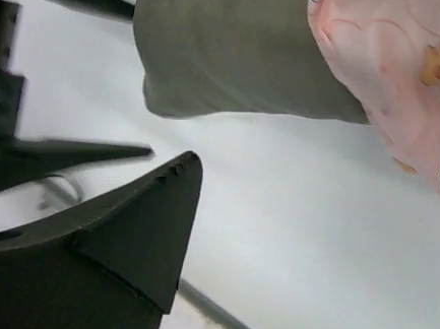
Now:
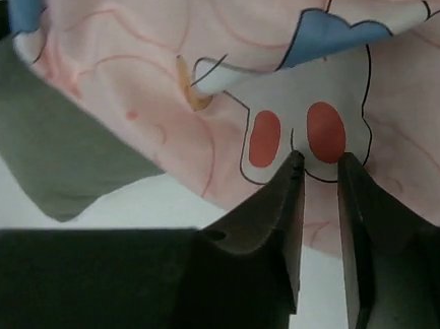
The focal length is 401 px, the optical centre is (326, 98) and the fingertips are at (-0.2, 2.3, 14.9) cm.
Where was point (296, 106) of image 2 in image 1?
out of view
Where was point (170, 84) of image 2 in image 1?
[412, 58]
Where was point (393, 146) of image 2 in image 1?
out of view
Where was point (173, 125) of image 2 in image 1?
[405, 89]
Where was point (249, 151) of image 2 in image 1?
out of view
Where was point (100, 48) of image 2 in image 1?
[380, 9]
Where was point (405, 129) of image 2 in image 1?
out of view
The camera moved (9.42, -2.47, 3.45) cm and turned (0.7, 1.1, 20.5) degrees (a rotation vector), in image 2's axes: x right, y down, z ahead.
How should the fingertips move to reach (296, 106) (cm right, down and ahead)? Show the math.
Same point in image 1: out of view, so can't triangulate
Depth by eye: about 15.0 cm
Right of the camera = (x - centre x) * depth / focal length = (296 - 326) * 15.0 / 401 = -1.1 cm
Down from the camera = (y - centre y) * depth / focal length = (106 - 98) * 15.0 / 401 = 0.3 cm
From the fingertips = (right, down, depth) - fingertips = (-1.1, 0.3, 15.0) - (-0.2, 2.3, 14.9) = (-0.9, -2.0, 0.1) cm
Between the fingers? no
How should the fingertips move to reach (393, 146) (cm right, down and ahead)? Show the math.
Same point in image 1: out of view, so can't triangulate
Depth by eye: about 13.8 cm
Right of the camera = (x - centre x) * depth / focal length = (393 - 326) * 13.8 / 401 = 2.3 cm
Down from the camera = (y - centre y) * depth / focal length = (146 - 98) * 13.8 / 401 = 1.7 cm
From the fingertips = (right, down, depth) - fingertips = (2.3, 1.7, 13.8) - (-0.2, 2.3, 14.9) = (2.5, -0.6, -1.1) cm
Between the fingers? maybe
